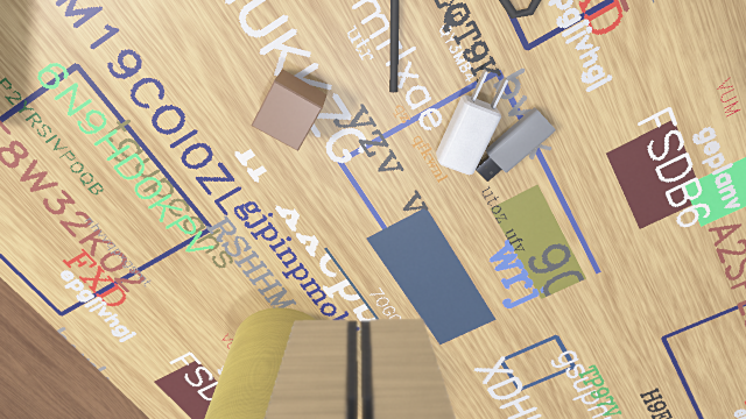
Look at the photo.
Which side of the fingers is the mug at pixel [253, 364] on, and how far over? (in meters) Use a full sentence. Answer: The left/right displacement of the mug at pixel [253, 364] relative to the tool tip is 0.066 meters to the left.
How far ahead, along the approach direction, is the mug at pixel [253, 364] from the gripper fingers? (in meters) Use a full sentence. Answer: The axial distance from the jaws to the mug at pixel [253, 364] is 0.198 meters.
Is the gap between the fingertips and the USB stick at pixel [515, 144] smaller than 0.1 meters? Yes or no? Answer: No
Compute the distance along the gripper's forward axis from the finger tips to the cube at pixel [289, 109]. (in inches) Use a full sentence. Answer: The approach-axis offset between the TCP and the cube at pixel [289, 109] is 8.7 inches.
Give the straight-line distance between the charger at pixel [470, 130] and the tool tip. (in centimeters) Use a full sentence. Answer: The gap between the jaw tips and the charger at pixel [470, 130] is about 23.7 centimeters.
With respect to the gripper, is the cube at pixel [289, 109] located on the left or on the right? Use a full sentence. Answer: Relative to the end effector, the cube at pixel [289, 109] falls on the left.
